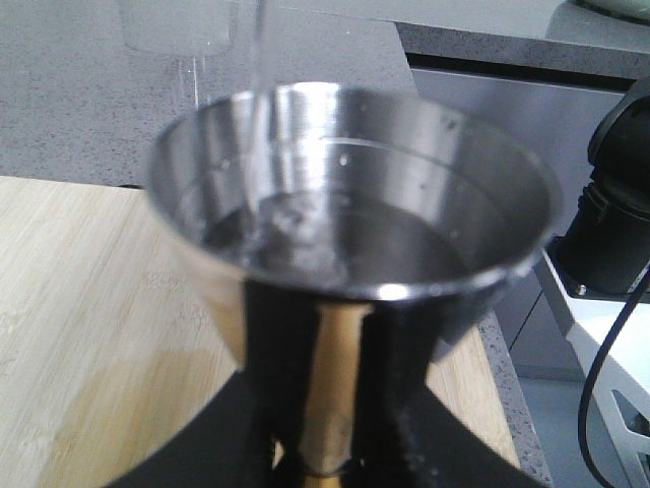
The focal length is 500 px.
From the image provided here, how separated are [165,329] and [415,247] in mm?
140

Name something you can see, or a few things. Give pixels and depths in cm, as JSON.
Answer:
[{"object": "jigger", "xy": [350, 239], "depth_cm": 11.8}]

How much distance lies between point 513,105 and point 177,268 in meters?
0.651

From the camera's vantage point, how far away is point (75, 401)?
18.6 centimetres

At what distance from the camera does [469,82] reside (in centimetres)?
73.4

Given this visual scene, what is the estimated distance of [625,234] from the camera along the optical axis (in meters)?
0.387

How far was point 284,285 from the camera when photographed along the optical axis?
5.6 cm

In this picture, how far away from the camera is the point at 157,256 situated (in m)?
0.248

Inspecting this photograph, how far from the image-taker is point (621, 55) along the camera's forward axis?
2.274ft

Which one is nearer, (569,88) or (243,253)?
(243,253)

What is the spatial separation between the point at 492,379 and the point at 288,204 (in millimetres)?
144

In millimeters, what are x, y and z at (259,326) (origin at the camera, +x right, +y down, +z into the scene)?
(-8, 13, 63)

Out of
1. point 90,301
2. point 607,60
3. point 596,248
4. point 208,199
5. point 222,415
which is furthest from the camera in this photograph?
point 607,60

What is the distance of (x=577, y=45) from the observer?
0.690 metres

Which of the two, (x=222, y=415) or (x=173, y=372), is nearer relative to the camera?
(x=222, y=415)

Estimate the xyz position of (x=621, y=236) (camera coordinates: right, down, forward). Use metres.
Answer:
(0.227, 0.010, 0.389)

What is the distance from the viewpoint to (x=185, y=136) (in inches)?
3.76
